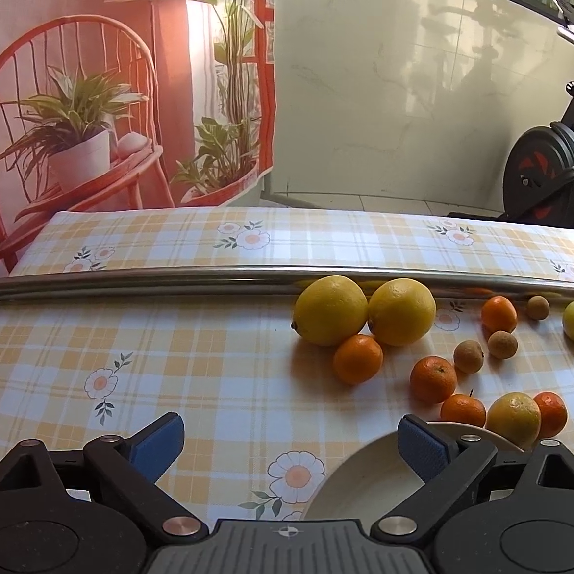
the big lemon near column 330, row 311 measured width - 0.061 meters
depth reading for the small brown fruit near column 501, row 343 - 0.295 meters
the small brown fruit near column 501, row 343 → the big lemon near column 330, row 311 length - 0.165 meters
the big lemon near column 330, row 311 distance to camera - 0.284 meters
